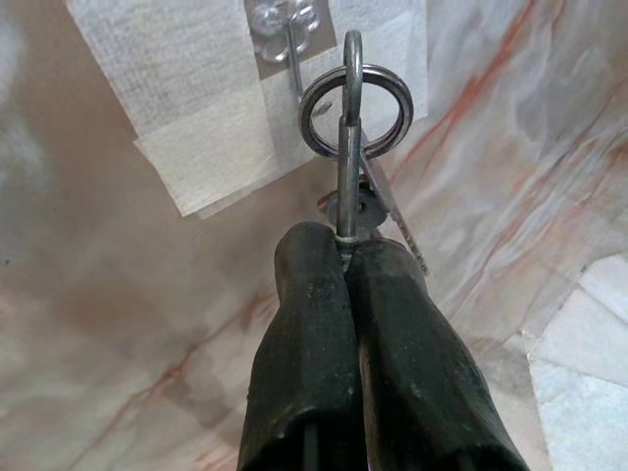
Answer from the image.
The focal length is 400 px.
Roughly how far is the keys at pixel (355, 129) from the point at (44, 155) in the actual scene? Answer in centimetres. Reply in plain English.
Answer:
About 7.2 cm.
Length of the straight line joining the hook at pixel (289, 38) and the point at (131, 136)? Answer in centimetres. Reply in plain English.
Answer:
roughly 4.7 cm
Hey, which is nearer the camera, the point at (435, 87) or the hook at pixel (289, 38)? Reply in plain English.
Answer:
It looks like the hook at pixel (289, 38) is nearer.
What's the depth to the keys at pixel (355, 129)? Answer in centimetres. Reply in plain English.
Answer:
Roughly 10.1 cm.
